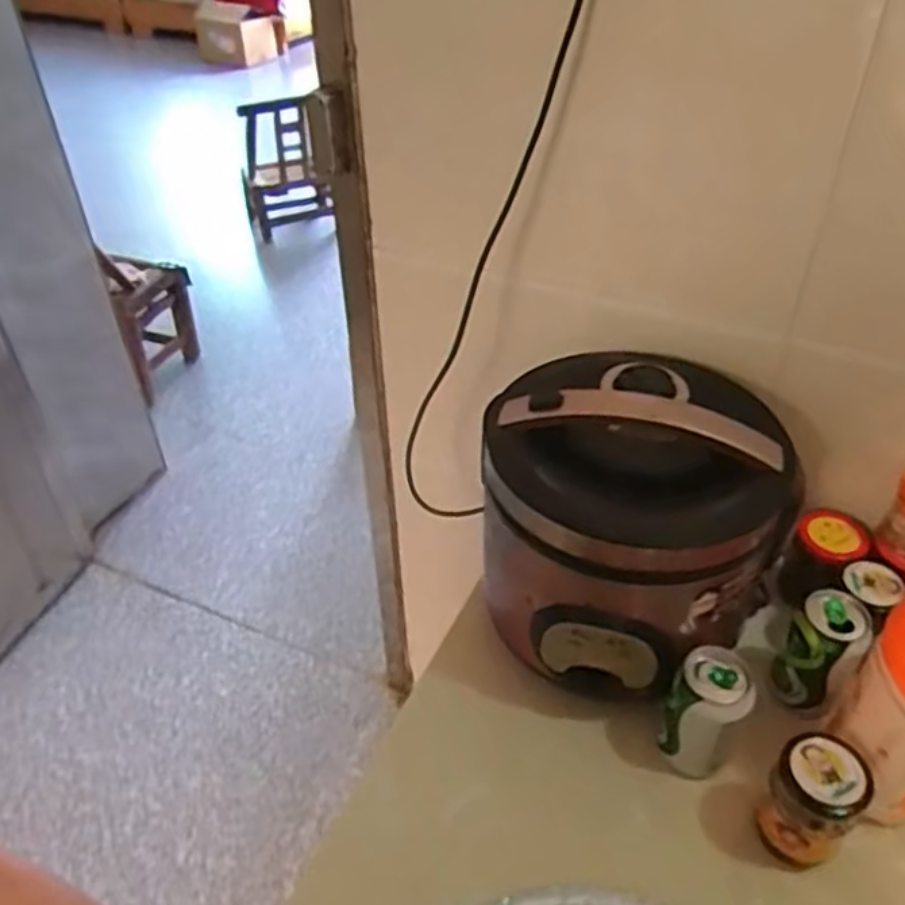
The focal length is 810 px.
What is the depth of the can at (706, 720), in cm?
67.5
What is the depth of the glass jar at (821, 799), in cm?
61.9
